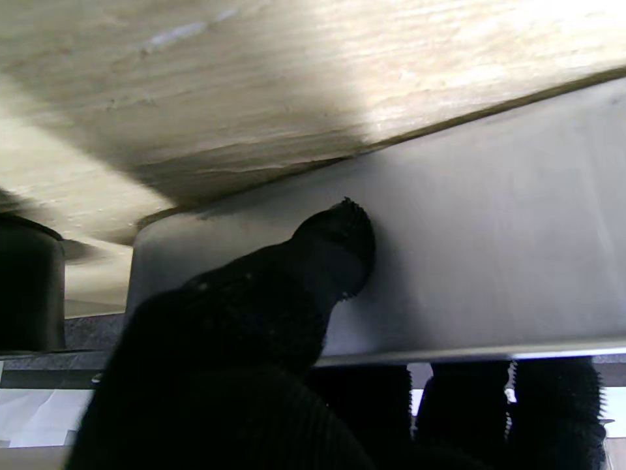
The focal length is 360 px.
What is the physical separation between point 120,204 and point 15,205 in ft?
0.123

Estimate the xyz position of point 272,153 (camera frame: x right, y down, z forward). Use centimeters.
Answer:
(-1.3, -2.6, 11.5)

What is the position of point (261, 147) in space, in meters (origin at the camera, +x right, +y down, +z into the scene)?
(-0.015, -0.027, 0.111)

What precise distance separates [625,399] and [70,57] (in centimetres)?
50.5

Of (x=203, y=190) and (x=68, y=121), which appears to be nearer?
(x=68, y=121)

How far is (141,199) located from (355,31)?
10.7cm

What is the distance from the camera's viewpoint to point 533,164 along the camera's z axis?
8.9 cm

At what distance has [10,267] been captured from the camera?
146 mm

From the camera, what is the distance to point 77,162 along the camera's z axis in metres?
0.115

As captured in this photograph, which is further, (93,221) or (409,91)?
(93,221)

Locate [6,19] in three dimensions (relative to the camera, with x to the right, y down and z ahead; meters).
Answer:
(-0.055, -0.039, 0.067)

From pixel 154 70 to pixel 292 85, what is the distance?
0.099 feet

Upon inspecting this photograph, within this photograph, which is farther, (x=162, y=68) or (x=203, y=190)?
(x=203, y=190)

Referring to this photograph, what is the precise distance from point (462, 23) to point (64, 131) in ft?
0.335

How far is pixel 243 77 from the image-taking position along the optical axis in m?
0.083

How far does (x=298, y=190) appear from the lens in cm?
12.3

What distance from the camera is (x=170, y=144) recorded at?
0.353 feet

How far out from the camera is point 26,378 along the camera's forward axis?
50.9 centimetres

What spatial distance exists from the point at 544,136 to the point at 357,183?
0.052 metres

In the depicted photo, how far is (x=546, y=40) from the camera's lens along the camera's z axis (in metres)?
0.075

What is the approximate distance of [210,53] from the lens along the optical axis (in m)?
0.076

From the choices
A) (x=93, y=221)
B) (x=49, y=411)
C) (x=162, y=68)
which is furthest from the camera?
(x=49, y=411)

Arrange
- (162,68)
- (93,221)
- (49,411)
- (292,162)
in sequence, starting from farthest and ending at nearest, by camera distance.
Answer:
(49,411), (93,221), (292,162), (162,68)
